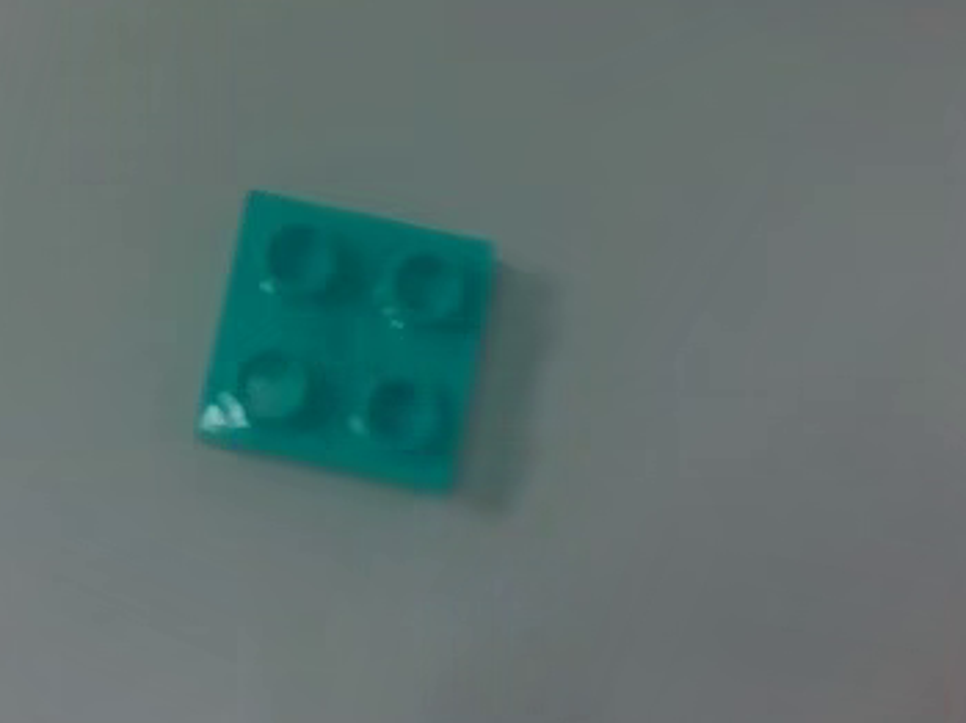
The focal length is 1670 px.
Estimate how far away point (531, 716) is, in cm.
20.8
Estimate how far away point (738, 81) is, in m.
0.222
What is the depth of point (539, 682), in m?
0.209
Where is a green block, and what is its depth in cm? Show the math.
Pixel: (351, 324)
Opposite edges: (220, 314), (476, 370)
Apparent span = sqrt((476 - 220)^2 + (370 - 314)^2) = 262 px
True span: about 3.3 cm
Distance = focal length * true span / apparent span = 1670 * 3.3 / 262 = 21.0 cm
